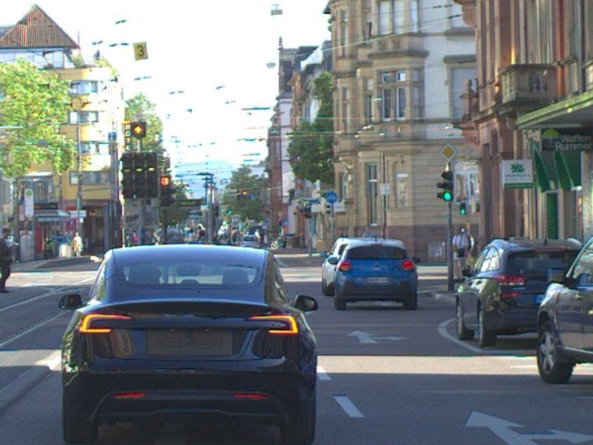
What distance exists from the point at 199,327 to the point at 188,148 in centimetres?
5259

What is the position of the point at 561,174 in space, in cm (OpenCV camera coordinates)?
(673, -121, 6889)

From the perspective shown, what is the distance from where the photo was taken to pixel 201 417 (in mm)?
18379

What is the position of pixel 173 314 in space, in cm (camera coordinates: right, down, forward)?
(-83, 62, 1826)

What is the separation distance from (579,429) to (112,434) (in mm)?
4179

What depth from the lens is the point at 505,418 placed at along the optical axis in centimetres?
2215

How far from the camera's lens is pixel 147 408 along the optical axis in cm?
1836

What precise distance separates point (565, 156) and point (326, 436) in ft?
153

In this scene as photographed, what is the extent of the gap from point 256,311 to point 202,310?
0.41 m

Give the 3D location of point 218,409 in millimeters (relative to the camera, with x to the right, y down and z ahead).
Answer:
(-530, 1264, 18433)

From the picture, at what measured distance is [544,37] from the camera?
72.3m

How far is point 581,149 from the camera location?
6143cm

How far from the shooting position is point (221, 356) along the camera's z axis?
18468 mm

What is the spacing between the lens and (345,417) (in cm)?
2212

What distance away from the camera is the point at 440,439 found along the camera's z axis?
20.3 meters

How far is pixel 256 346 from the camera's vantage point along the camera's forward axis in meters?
18.4
